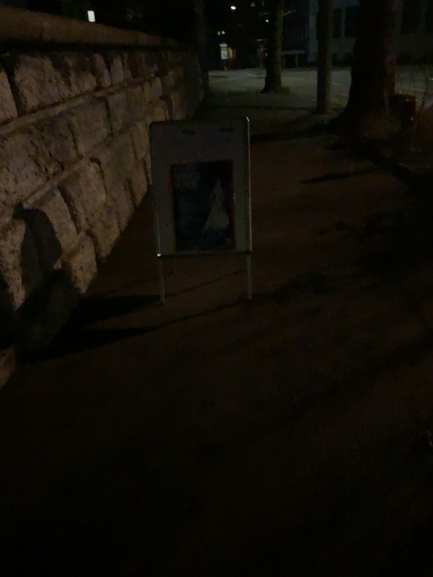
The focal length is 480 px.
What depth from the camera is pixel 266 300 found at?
131 inches

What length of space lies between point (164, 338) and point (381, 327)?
1292 mm

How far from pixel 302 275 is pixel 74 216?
5.73ft

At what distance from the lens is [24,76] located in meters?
2.97

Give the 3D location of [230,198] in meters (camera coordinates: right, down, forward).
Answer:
(0.09, -0.55, 3.15)

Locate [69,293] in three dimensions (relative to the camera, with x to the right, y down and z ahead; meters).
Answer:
(-0.97, 0.07, 3.20)

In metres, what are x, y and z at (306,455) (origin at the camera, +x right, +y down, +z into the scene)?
(0.37, 0.69, 1.93)

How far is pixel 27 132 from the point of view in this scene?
2854mm

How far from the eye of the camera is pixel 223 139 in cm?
313

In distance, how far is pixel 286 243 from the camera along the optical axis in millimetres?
4301

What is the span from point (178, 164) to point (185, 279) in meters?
0.93

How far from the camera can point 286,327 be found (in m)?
2.95

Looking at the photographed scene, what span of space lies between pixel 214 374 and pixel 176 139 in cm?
157

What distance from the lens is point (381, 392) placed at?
7.46 feet

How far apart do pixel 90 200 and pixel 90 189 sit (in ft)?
0.33

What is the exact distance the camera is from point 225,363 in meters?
2.61

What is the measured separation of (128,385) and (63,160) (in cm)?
178

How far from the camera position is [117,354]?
9.09 feet
